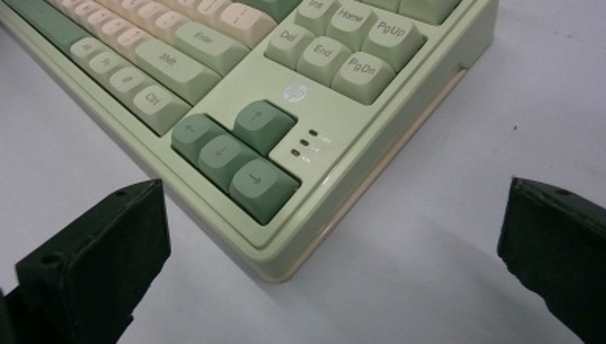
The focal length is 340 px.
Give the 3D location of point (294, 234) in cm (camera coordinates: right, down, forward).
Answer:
(-0.3, 2.0, 11.1)

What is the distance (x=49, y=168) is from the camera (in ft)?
0.578

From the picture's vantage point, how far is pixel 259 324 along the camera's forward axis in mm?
124

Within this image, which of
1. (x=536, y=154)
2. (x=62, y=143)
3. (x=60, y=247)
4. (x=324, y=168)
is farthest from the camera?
(x=62, y=143)

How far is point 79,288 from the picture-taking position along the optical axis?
0.059 m

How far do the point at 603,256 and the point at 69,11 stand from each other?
26.7 cm

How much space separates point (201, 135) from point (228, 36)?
0.060m

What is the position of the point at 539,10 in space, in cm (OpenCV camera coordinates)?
(12.2, -8.4, 17.4)

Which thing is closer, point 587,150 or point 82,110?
point 587,150

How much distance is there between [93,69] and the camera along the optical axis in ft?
0.548

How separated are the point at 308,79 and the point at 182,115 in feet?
0.183

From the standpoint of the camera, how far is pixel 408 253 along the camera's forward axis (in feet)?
0.418

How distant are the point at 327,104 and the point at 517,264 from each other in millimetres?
78

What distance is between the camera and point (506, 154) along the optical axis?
5.48 inches

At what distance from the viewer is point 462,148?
0.144m

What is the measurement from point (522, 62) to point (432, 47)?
0.197ft

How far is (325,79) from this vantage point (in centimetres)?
13.2

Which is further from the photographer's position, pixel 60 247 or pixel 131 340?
pixel 131 340

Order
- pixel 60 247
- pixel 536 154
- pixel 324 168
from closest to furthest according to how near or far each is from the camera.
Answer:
pixel 60 247
pixel 324 168
pixel 536 154

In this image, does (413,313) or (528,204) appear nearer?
(528,204)

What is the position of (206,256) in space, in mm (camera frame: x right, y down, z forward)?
(-40, 35, 141)

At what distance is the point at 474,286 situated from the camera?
0.386 feet
